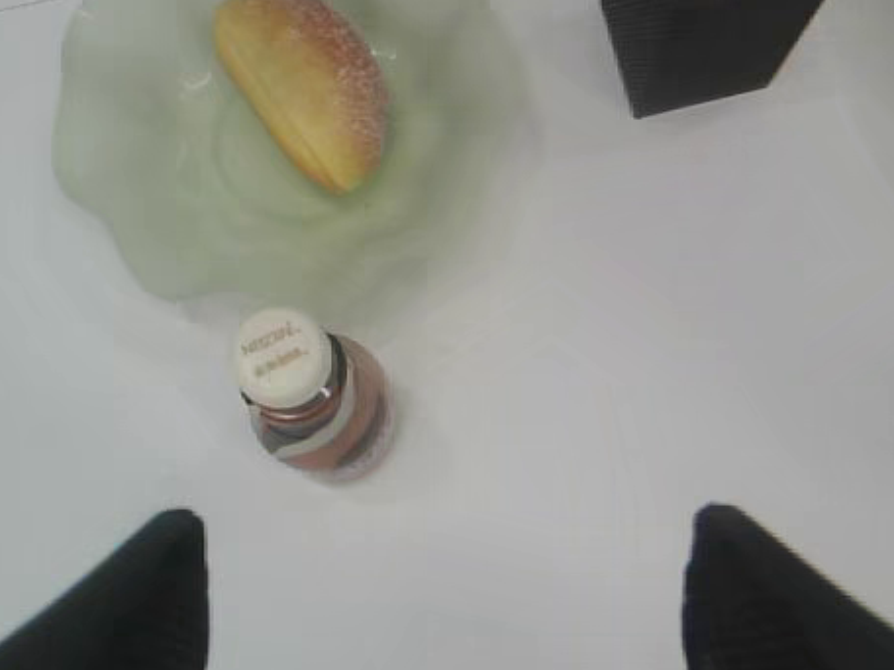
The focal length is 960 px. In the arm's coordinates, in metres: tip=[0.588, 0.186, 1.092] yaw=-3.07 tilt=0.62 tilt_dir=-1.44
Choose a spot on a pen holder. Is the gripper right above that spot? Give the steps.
Pen holder: pixel (691, 49)
Where the gripper would land: (463, 570)
Gap right in the picture ~ 0.103 m
Gap up in the picture ~ 0.229 m
Picture right, in the arm's axes = (cos(yaw), sin(yaw)) = (cos(-3.07), sin(-3.07)) = (-0.997, -0.072)
Picture up, in the arm's axes = (-sin(yaw), cos(yaw)) = (0.072, -0.997)
Move = gap right * picture right + gap up * picture up = 0.103 * (-0.997, -0.072) + 0.229 * (0.072, -0.997) = (-0.086, -0.236) m
New position = tip + move = (0.588, 0.186) + (-0.086, -0.236) = (0.502, -0.050) m
Distance to move = sqrt((-0.086)**2 + (-0.236)**2) = 0.251 m
Lined up (within 0.02 m)? 0.251 >= 0.02, so no
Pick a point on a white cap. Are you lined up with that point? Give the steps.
White cap: pixel (281, 343)
Where the gripper would land: (463, 570)
Gap right in the picture ~ -0.057 m
Gap up in the picture ~ 0.070 m
Picture right, in the arm's axes = (cos(yaw), sin(yaw)) = (cos(-3.07), sin(-3.07)) = (-0.997, -0.072)
Picture up, in the arm's axes = (-sin(yaw), cos(yaw)) = (0.072, -0.997)
Move = gap right * picture right + gap up * picture up = -0.057 * (-0.997, -0.072) + 0.070 * (0.072, -0.997) = (0.062, -0.066) m
New position = tip + move = (0.588, 0.186) + (0.062, -0.066) = (0.650, 0.120) m
Distance to move = sqrt(0.062**2 + (-0.066)**2) = 0.091 m
Lined up (within 0.02 m)? 0.091 >= 0.02, so no
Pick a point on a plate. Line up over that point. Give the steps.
Plate: pixel (163, 149)
Where the gripper would land: (463, 570)
Gap right in the picture ~ -0.151 m
Gap up in the picture ~ 0.204 m
Picture right, in the arm's axes = (cos(yaw), sin(yaw)) = (cos(-3.07), sin(-3.07)) = (-0.997, -0.072)
Picture up, in the arm's axes = (-sin(yaw), cos(yaw)) = (0.072, -0.997)
Move = gap right * picture right + gap up * picture up = -0.151 * (-0.997, -0.072) + 0.204 * (0.072, -0.997) = (0.165, -0.193) m
New position = tip + move = (0.588, 0.186) + (0.165, -0.193) = (0.753, -0.007) m
Distance to move = sqrt(0.165**2 + (-0.193)**2) = 0.254 m
Lined up before moving (within 0.02 m)? 0.254 >= 0.02, so no
